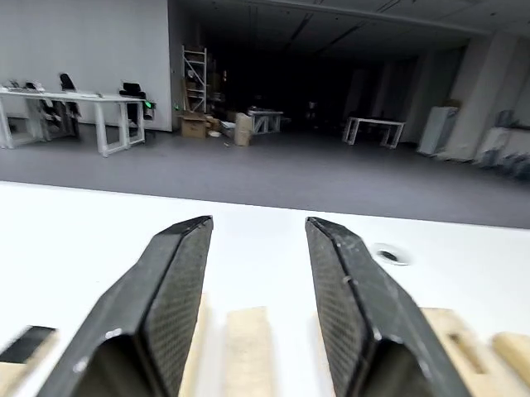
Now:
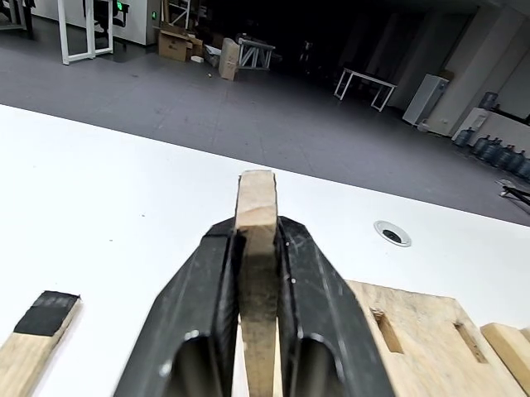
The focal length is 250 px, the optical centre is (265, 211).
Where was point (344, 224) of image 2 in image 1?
hidden
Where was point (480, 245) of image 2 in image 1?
[499, 255]
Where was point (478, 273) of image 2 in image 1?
[495, 284]
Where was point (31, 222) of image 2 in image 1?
[34, 274]
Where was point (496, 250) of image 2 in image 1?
[519, 259]
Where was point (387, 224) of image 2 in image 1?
[383, 245]
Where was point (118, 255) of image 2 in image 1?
hidden
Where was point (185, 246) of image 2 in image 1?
hidden
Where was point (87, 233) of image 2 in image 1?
[79, 279]
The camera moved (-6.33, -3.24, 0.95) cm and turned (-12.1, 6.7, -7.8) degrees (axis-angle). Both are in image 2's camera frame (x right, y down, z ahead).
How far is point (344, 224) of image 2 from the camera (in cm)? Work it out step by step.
Match in image 1: hidden, so can't triangulate
Depth ≈ 37.5 cm
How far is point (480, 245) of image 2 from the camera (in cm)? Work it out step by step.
Match in image 1: (499, 255)
Lens distortion: small
Corrected for the turn = (499, 255) rotated by (12.1, -6.7, 7.8) degrees = (441, 226)
Shift in x = 441 − 480 = -39 px
Pixels from centre = 441 − 265 = 176 px
Depth = (focal length × move right − pixels from centre × move ahead) / shift = (250 × (-6.33) − 176 × 0.95) / (-39) = (-1582.5 − 167.2) / (-39) = -1749.7 / (-39) = 44.9 cm
